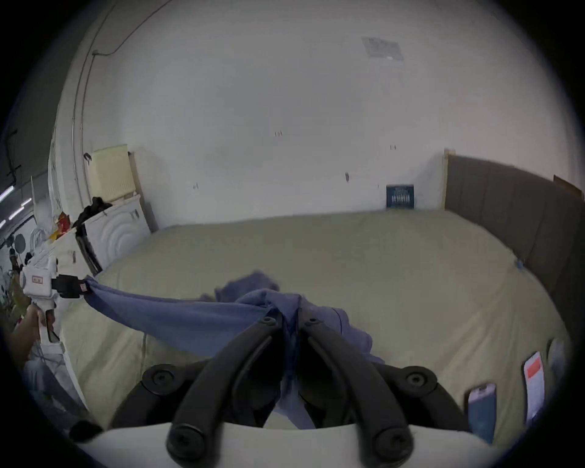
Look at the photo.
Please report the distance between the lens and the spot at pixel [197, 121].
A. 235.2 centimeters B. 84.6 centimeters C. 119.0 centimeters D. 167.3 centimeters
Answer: B
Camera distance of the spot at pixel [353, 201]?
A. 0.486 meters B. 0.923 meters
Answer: B
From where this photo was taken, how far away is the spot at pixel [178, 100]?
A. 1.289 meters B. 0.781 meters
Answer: B
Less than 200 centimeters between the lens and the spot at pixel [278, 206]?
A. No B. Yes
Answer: B
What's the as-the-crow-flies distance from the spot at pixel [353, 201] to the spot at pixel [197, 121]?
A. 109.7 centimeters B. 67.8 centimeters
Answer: A
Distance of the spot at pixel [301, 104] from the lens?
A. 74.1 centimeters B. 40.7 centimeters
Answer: A
